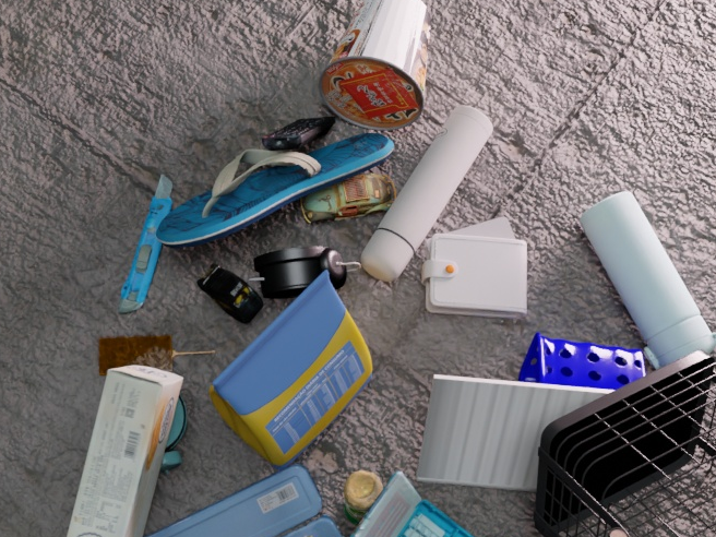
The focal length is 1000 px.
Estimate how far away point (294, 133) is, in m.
1.115
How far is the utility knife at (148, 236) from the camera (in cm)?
115.6
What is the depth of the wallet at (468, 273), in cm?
113.7
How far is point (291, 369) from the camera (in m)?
0.967
